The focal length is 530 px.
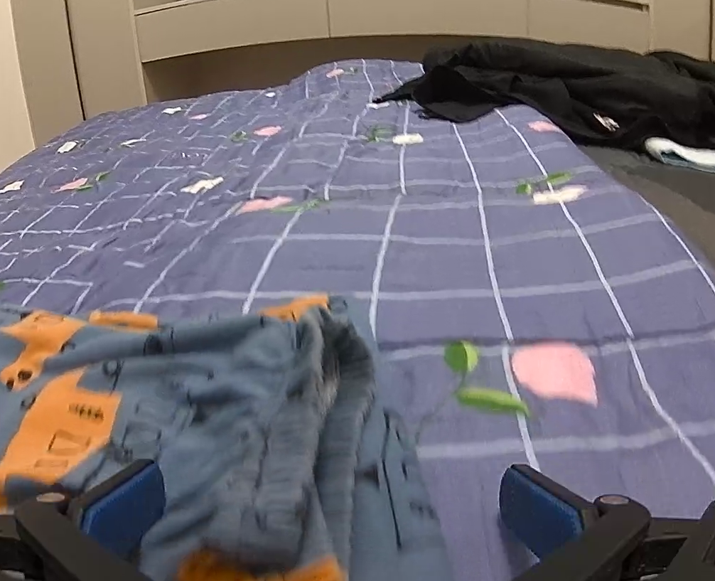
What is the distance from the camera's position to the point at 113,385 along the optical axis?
0.180 m

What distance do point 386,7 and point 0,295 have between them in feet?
5.271

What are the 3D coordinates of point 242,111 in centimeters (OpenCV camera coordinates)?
(-22.3, -35.7, 98.2)

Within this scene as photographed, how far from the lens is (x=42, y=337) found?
21.1cm

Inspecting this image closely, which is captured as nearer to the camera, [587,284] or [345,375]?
[345,375]

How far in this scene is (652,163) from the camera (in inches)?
26.28

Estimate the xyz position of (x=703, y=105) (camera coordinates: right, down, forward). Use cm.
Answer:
(56.0, -31.3, 68.3)

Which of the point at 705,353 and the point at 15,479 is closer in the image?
the point at 15,479

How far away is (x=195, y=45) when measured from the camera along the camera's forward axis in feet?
5.449

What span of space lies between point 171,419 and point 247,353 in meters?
0.035

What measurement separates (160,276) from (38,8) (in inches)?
77.93

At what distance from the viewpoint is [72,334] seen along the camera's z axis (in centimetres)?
21.5

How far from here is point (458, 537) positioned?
140mm

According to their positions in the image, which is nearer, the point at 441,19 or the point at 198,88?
the point at 441,19

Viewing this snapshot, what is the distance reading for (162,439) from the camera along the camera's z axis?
0.524 ft

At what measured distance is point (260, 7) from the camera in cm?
159.3

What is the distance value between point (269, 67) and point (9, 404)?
183.4 centimetres
